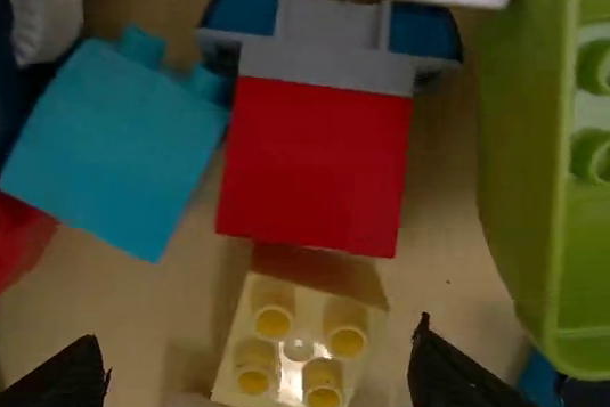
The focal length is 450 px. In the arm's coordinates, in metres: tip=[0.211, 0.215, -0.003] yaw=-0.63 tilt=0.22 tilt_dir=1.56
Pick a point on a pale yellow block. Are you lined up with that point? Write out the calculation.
Pale yellow block: at (301, 341)
Spot straight below the gripper: (260, 341)
Offset right in the picture ~ 0.010 m
Offset up in the picture ~ -0.002 m
Picture right, in the arm's axes = (cos(yaw), sin(yaw)) = (cos(-0.63), sin(-0.63)) = (0.808, -0.589)
Picture up, in the arm's axes = (-sin(yaw), cos(yaw)) = (0.589, 0.808)
Move = offset right * picture right + offset up * picture up = 0.010 * (0.808, -0.589) + (-0.002) * (0.589, 0.808) = (0.007, -0.008) m
Target = tip + move = (0.211, 0.215) + (0.007, -0.008) = (0.218, 0.207) m
Distance to move = sqrt(0.007**2 + (-0.008)**2) = 0.011 m
Lined up (within 0.02 m)? 0.011 < 0.02, so yes
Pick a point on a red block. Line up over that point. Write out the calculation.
Red block: at (314, 162)
Spot straight below the gripper: (260, 341)
Offset right in the picture ~ 0.011 m
Offset up in the picture ~ 0.043 m
Picture right, in the arm's axes = (cos(yaw), sin(yaw)) = (cos(-0.63), sin(-0.63)) = (0.808, -0.589)
Picture up, in the arm's axes = (-sin(yaw), cos(yaw)) = (0.589, 0.808)
Move = offset right * picture right + offset up * picture up = 0.011 * (0.808, -0.589) + 0.043 * (0.589, 0.808) = (0.034, 0.028) m
Target = tip + move = (0.211, 0.215) + (0.034, 0.028) = (0.245, 0.243) m
Distance to move = sqrt(0.034**2 + 0.028**2) = 0.044 m
Lined up to begin with (within 0.02 m)? 0.044 >= 0.02, so no
